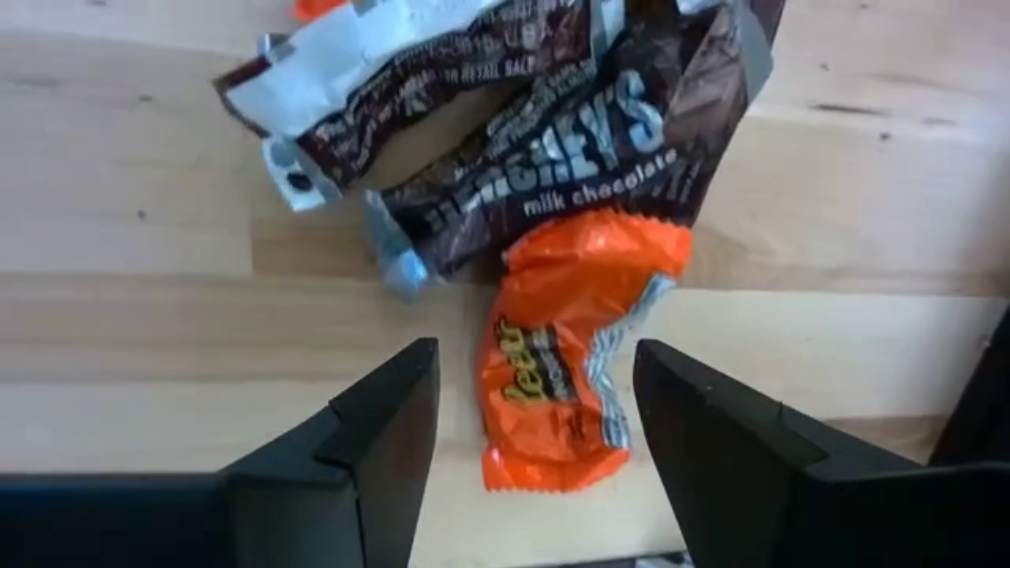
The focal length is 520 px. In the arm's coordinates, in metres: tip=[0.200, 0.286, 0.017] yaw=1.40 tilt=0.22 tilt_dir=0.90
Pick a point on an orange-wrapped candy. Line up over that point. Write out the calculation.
Orange-wrapped candy: at (567, 347)
Spot straight below the gripper: (546, 357)
Error right in the image ≈ 0.005 m
Error up in the image ≈ 0.002 m
Image right, in the arm's axes = (cos(yaw), sin(yaw)) = (cos(1.40), sin(1.40)) = (0.170, 0.985)
Image up, in the arm's axes = (-sin(yaw), cos(yaw)) = (-0.985, 0.170)
Move = error right × image right + error up × image up = 0.005 × (0.170, 0.985) + 0.002 × (-0.985, 0.170) = (-0.001, 0.005) m
Target = tip + move = (0.200, 0.286) + (-0.001, 0.005) = (0.199, 0.291) m
Length of the move = √((-0.001)² + 0.005²) = 0.005 m
Lined up to begin with (within 0.02 m)? 0.005 < 0.02, so yes
